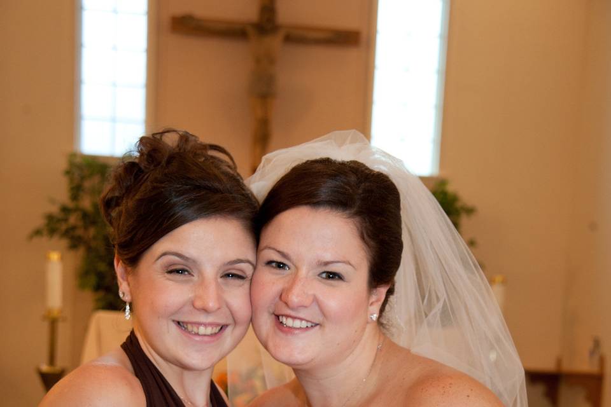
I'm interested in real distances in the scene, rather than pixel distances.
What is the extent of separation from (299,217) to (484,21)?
6317mm

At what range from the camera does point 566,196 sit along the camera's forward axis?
25.1 feet

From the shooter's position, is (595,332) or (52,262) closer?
(52,262)

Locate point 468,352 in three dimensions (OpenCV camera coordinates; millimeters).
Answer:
(598, 549, 2330)

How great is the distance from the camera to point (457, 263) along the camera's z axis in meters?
2.40

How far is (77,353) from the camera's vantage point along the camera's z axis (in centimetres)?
715

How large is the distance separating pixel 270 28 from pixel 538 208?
12.6 ft

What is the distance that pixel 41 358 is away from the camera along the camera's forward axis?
7.10m

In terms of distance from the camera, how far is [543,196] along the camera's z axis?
7.66 metres

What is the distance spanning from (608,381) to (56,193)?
6079 millimetres

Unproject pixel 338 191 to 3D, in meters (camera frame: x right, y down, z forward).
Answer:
(0.10, -0.04, 1.96)

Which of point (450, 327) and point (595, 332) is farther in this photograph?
point (595, 332)

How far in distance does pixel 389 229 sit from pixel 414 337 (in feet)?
1.89

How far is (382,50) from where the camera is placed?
762 centimetres

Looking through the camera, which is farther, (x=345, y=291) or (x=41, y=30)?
(x=41, y=30)

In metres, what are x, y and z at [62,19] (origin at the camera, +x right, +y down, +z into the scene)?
(-2.68, -2.03, 6.97)

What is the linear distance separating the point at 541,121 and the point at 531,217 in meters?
1.16

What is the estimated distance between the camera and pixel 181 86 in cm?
711

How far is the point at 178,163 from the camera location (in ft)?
6.29

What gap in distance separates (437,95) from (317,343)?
20.2ft

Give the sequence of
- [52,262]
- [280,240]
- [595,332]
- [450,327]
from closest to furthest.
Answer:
[280,240] → [450,327] → [52,262] → [595,332]

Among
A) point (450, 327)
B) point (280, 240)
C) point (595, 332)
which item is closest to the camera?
point (280, 240)

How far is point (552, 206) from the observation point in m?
7.65
